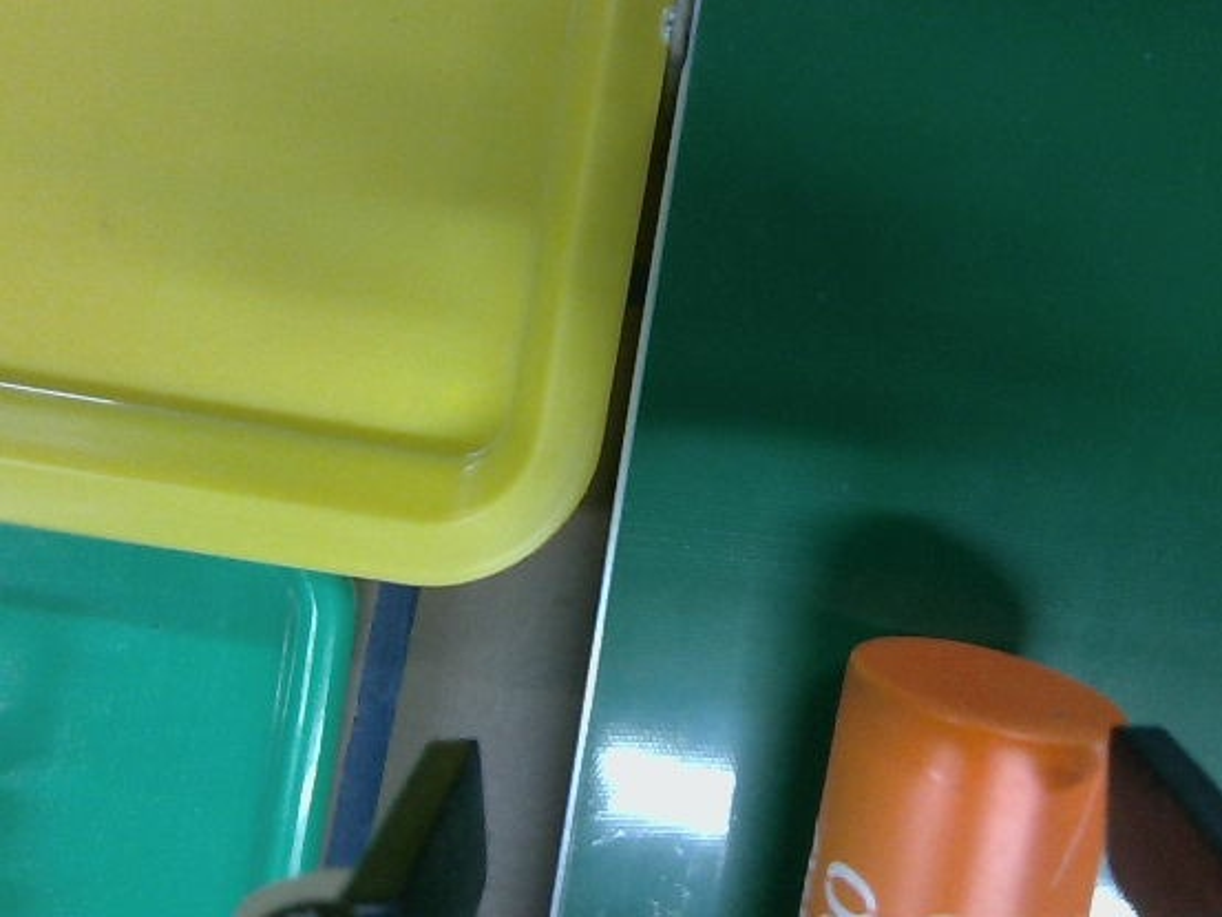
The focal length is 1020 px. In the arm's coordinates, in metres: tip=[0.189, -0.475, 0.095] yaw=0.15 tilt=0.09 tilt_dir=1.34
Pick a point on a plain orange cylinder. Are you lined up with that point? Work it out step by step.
Plain orange cylinder: at (964, 783)
Going straight down, the gripper lands at: (772, 705)
Gap right in the image ≈ 0.025 m
Gap up in the image ≈ -0.001 m
Image right, in the arm's axes = (cos(yaw), sin(yaw)) = (cos(0.15), sin(0.15)) = (0.989, 0.149)
Image up, in the arm's axes = (-sin(yaw), cos(yaw)) = (-0.149, 0.989)
Move = gap right × image right + gap up × image up = 0.025 × (0.989, 0.149) + (-0.001) × (-0.149, 0.989) = (0.025, 0.003) m
Target = tip + move = (0.189, -0.475) + (0.025, 0.003) = (0.214, -0.472) m
Distance to move = √(0.025² + 0.003²) = 0.025 m
Lined up (within 0.02 m)? 0.025 ≥ 0.02, so no
